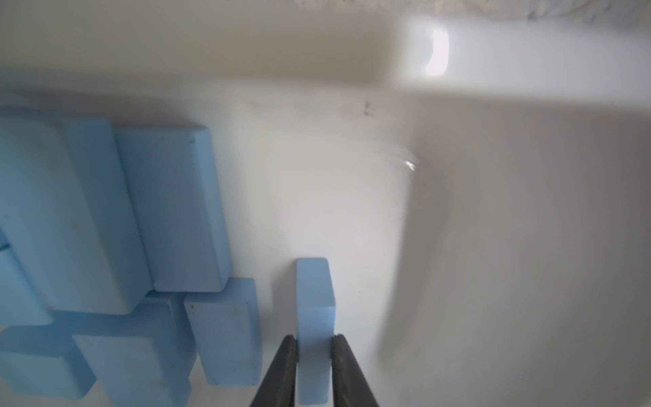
Q: In image coordinates, is the small blue block @ column 315, row 294 located right or left of the long blue brick @ column 168, row 157?
A: right
Q: Down or up: in the picture, where is the small blue block @ column 315, row 294 compared with the long blue brick @ column 168, row 157?
A: down
